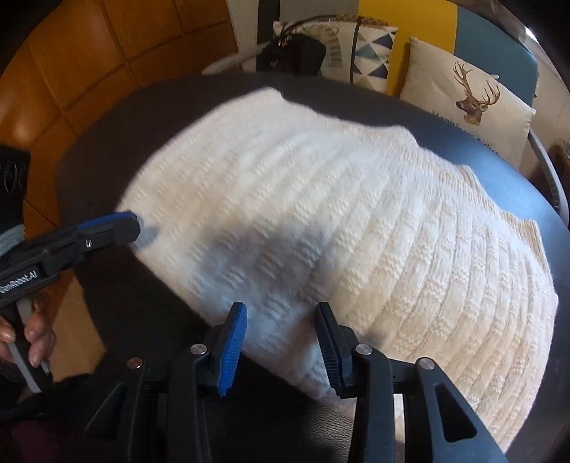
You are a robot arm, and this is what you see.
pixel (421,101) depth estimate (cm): 47.0
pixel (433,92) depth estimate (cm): 42.2
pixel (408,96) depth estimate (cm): 49.8
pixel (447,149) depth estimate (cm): 23.5
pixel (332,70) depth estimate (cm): 56.0
